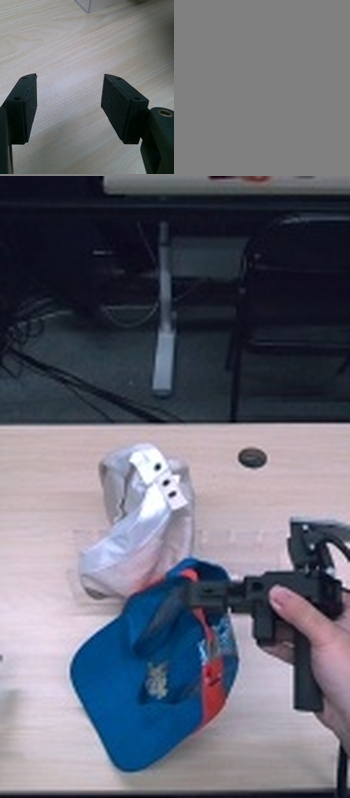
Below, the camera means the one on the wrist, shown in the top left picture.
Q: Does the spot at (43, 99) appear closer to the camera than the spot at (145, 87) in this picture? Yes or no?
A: yes
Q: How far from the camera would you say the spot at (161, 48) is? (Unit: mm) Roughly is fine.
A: 201
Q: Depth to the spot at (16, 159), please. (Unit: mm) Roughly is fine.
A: 113
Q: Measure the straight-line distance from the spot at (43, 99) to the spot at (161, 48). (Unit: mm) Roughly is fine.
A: 151
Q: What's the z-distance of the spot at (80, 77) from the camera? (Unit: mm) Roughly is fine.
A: 161
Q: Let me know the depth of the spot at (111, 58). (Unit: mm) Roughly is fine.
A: 181
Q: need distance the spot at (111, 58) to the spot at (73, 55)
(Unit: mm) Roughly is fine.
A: 42
